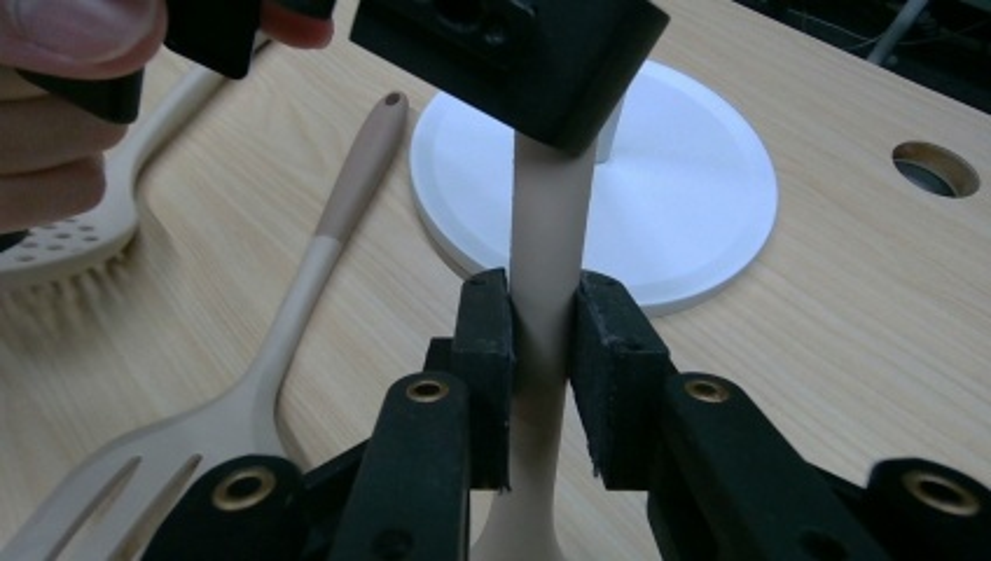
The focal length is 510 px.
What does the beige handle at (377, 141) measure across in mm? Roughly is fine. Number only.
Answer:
22
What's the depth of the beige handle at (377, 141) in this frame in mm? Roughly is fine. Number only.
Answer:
287
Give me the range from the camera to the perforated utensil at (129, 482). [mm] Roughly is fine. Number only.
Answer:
174
